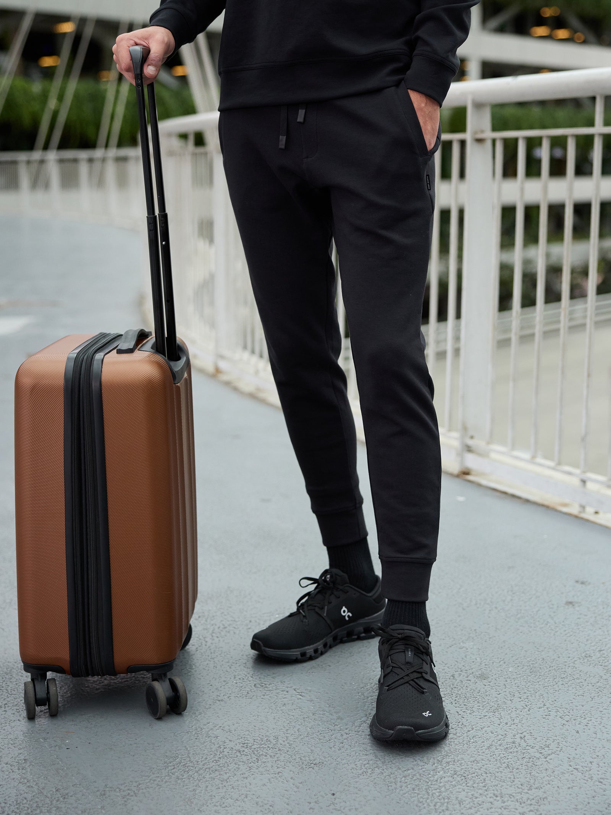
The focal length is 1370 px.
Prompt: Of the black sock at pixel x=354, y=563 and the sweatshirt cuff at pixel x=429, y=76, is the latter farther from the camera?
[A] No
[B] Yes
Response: [A]

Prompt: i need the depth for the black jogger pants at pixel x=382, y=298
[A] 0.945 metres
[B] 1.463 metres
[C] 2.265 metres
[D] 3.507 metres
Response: [C]

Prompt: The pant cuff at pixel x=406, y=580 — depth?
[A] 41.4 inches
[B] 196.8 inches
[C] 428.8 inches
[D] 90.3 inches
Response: [D]

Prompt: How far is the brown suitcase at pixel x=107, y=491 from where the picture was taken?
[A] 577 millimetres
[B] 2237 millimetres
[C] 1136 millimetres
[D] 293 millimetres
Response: [B]

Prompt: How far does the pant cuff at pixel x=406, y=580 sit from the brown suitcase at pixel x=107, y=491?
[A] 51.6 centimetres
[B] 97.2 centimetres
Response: [A]

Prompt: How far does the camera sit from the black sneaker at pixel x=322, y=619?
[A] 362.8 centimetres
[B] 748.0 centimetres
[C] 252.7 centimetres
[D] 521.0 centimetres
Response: [C]

